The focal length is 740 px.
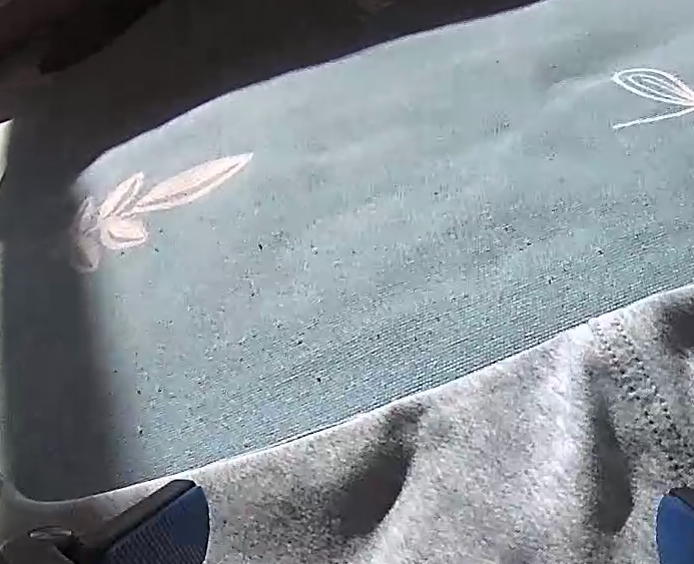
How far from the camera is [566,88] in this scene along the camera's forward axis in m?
0.32

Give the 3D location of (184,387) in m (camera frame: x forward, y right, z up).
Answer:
(0.254, -0.057, -0.036)

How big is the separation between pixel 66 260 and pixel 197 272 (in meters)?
0.09

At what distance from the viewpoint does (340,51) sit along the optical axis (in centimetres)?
42.0

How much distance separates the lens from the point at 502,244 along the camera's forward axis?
0.833 ft

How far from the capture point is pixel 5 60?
0.73 meters

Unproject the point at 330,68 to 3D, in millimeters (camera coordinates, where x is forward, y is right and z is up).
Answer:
(407, -11, 119)

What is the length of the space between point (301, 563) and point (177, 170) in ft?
0.81

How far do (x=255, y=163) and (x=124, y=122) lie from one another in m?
0.15

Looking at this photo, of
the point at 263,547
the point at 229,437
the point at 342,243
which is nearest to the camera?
the point at 263,547

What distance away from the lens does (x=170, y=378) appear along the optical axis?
0.26m

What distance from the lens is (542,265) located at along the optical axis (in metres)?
0.24

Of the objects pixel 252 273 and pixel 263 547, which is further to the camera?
pixel 252 273

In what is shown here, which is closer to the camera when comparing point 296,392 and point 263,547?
point 263,547

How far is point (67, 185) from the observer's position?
413 millimetres

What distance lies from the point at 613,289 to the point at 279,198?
0.15 metres

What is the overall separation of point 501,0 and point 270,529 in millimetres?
342

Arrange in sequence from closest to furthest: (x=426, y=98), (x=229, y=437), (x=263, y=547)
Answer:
(x=263, y=547) < (x=229, y=437) < (x=426, y=98)

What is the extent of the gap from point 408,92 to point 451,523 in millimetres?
243

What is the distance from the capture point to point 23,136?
51.4 centimetres

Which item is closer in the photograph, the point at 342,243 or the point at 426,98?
the point at 342,243

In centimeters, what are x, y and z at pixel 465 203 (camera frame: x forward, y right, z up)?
(27.8, 4.4, 3.0)

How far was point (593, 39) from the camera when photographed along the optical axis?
347mm
